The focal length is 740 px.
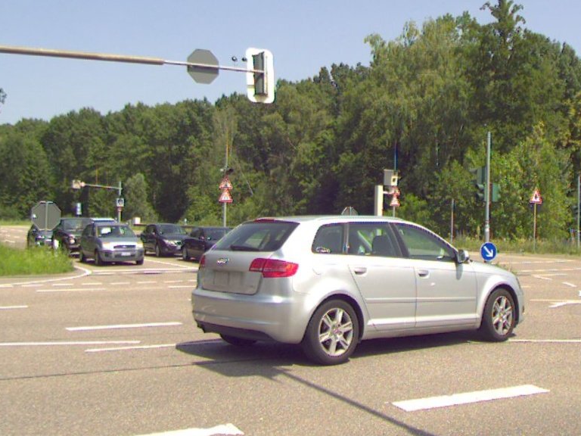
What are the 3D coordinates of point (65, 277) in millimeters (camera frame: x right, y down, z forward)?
(-5644, 1426, 19000)

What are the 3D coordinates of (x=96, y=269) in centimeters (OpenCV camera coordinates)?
(-569, 143, 2222)

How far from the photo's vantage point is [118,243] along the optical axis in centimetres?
2659

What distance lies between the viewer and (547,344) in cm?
811

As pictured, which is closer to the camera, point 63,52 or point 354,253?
point 354,253

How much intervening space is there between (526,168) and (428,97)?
19900 mm

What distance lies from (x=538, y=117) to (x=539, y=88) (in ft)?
8.78

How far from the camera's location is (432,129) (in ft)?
243

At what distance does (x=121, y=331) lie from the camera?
906cm

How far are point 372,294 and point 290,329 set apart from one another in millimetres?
1032

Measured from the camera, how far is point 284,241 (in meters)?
7.22

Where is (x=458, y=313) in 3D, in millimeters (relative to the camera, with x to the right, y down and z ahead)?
(1880, 1018, 8234)

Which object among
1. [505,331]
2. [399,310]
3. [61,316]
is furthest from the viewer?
[61,316]

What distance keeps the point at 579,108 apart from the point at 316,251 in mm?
75334

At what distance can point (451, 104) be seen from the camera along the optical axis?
6993cm

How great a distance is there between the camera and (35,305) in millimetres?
12169

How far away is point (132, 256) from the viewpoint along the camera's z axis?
90.2 feet

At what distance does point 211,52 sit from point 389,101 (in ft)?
182

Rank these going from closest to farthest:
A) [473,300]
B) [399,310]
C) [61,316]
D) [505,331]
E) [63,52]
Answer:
[399,310], [473,300], [505,331], [61,316], [63,52]

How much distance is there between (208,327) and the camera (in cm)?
662

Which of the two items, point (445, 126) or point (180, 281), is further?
point (445, 126)

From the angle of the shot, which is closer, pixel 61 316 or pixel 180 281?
pixel 180 281

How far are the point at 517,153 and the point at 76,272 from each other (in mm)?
37944
